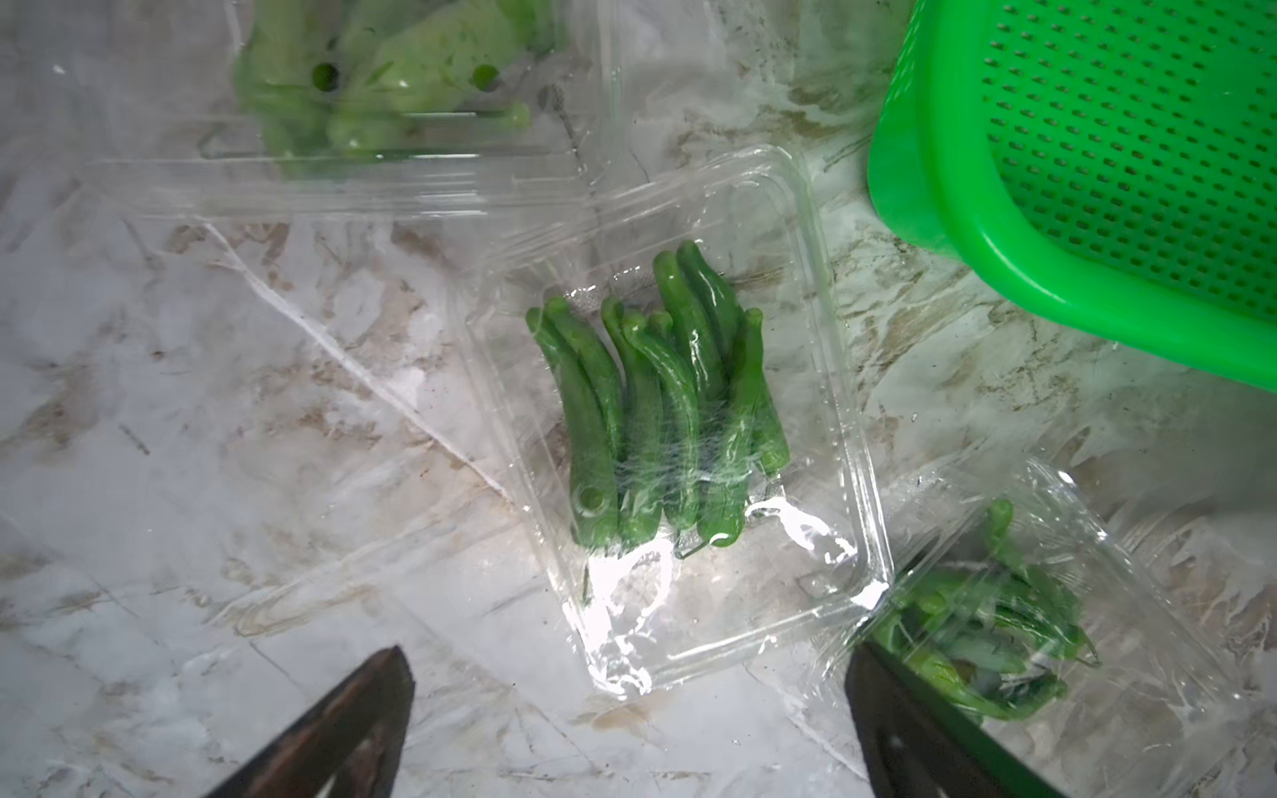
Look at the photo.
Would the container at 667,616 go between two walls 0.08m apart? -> No.
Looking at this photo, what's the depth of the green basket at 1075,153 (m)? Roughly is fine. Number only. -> 0.21
